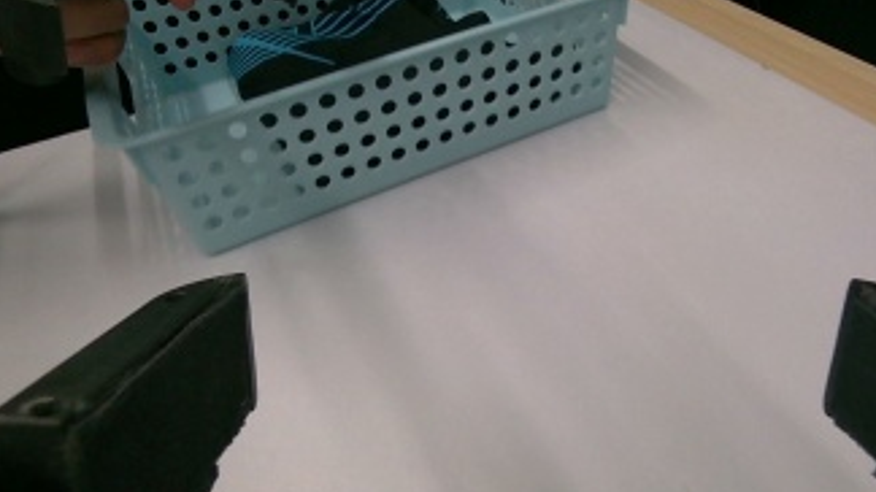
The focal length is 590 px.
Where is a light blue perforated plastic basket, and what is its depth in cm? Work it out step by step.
Pixel: (252, 163)
Opposite edges: (96, 136), (626, 4)
Apparent size = √((626 - 96)² + (136 - 4)²) = 546 px
True size ≈ 28.5 cm
Distance = focal length × true size / apparent size = 590 × 28.5 / 546 = 30.8 cm
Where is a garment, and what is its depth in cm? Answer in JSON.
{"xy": [382, 14], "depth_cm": 44.3}
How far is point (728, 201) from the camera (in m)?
0.32
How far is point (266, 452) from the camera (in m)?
0.24
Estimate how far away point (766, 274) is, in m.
0.28
